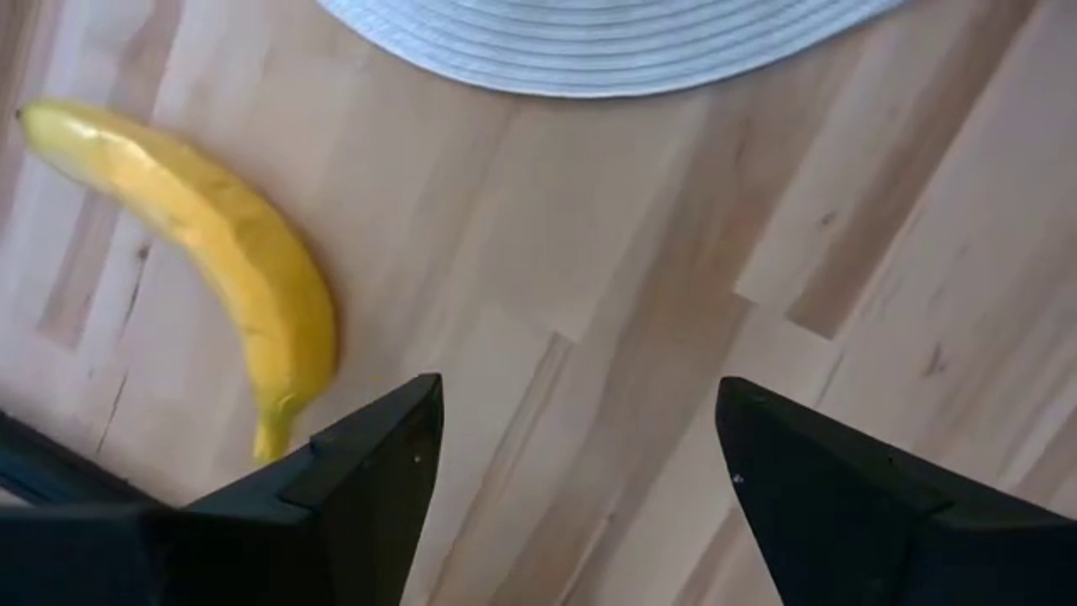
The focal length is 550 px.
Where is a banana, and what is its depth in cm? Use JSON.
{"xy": [113, 154], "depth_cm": 22.0}
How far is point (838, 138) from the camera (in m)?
0.206
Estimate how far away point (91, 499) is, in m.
0.270
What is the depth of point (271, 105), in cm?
24.0
